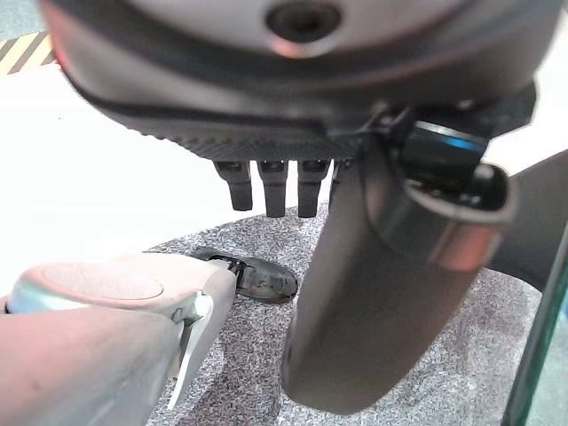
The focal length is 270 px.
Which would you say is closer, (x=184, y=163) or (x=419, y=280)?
(x=419, y=280)

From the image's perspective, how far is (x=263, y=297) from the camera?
1.453ft

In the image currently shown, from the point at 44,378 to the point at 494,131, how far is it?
13.8cm

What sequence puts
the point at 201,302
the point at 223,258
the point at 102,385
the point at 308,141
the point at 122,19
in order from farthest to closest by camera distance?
the point at 223,258, the point at 201,302, the point at 102,385, the point at 308,141, the point at 122,19

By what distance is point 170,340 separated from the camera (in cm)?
15.4

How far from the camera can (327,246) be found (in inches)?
2.75

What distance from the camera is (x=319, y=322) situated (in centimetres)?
6.9

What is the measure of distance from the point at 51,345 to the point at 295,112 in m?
0.115

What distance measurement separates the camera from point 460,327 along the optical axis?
50.4 centimetres

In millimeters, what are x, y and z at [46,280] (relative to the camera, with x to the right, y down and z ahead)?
(-127, 28, 134)

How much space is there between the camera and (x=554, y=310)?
15.6 cm

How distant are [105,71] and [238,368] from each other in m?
0.469

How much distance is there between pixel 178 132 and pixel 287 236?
0.428m

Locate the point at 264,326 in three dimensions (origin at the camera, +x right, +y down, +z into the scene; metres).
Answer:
(-0.053, 0.172, 0.452)

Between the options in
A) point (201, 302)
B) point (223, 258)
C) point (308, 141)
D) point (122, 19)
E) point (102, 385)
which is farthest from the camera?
point (223, 258)

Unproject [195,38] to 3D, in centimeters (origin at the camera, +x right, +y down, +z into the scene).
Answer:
(-1.6, -3.0, 4.3)

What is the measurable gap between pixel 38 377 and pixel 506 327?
0.670 m

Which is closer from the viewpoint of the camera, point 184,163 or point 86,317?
point 86,317

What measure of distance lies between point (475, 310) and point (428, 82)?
0.599m

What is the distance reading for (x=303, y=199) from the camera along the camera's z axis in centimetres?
18.5

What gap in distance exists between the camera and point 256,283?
1.417 ft

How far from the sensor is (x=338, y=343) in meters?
0.069

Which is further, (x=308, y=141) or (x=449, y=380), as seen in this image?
(x=449, y=380)
